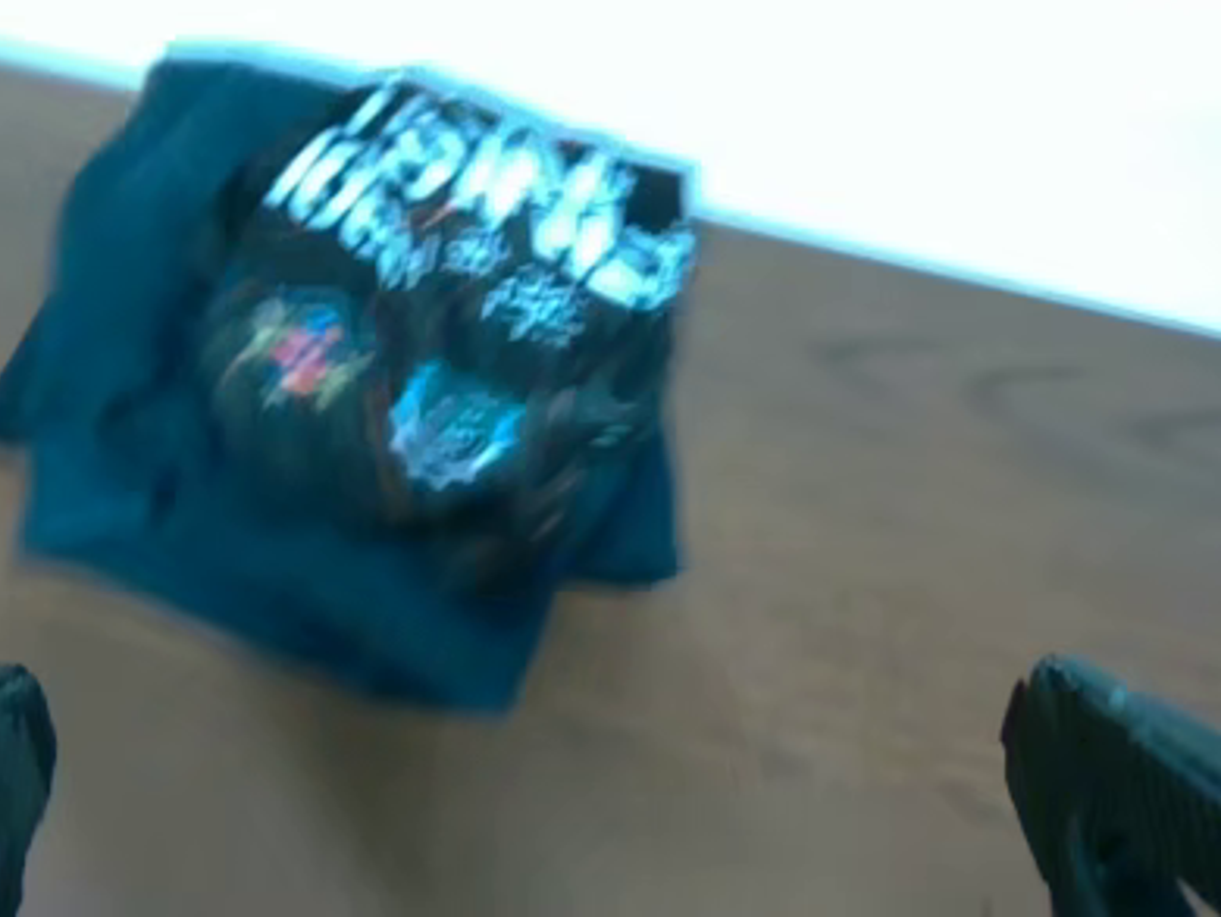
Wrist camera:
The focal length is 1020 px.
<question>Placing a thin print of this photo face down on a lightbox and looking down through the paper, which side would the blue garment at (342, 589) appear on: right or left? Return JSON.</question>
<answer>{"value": "right"}</answer>
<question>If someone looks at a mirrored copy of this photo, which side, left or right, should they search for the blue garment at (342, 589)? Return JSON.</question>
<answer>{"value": "right"}</answer>
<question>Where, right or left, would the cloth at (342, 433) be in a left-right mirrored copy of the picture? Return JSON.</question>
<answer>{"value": "right"}</answer>
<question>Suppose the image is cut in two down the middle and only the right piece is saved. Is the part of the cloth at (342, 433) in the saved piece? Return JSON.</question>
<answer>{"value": "no"}</answer>
